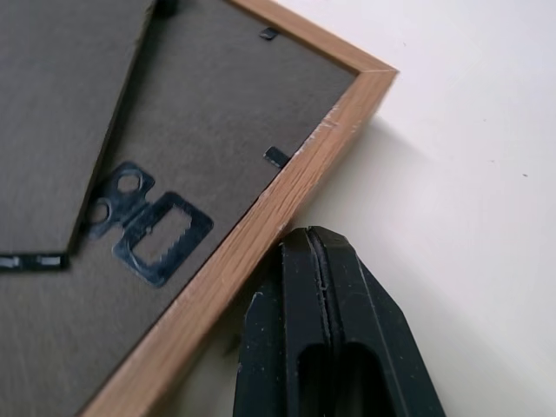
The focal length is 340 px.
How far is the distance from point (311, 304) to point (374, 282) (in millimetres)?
14

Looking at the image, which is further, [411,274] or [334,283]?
[411,274]

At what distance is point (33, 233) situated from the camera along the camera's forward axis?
0.261 feet

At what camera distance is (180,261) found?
0.080 m

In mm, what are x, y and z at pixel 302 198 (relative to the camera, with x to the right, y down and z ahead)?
(8, -2, 88)

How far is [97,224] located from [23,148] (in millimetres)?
30

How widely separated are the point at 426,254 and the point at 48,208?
0.107 m

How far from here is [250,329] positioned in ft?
0.203

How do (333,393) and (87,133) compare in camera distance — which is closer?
(333,393)

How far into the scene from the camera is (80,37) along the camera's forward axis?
109mm

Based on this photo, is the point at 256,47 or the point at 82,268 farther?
the point at 256,47

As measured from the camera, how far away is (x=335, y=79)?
0.365ft

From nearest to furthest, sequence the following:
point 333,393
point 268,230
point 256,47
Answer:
1. point 333,393
2. point 268,230
3. point 256,47

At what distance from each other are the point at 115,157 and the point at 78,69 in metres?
0.035

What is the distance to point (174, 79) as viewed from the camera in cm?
10.8

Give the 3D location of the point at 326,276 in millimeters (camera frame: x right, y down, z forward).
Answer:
(11, 14, 69)

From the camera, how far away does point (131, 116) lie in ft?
0.331

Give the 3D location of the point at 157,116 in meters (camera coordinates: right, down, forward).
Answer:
(-0.034, -0.027, 0.101)

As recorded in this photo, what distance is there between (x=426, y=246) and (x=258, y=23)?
9.6 cm

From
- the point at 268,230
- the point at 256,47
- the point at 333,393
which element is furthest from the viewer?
the point at 256,47

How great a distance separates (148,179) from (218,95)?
35mm

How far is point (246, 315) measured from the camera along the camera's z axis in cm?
6.4

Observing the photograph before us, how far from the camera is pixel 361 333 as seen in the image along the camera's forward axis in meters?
0.059
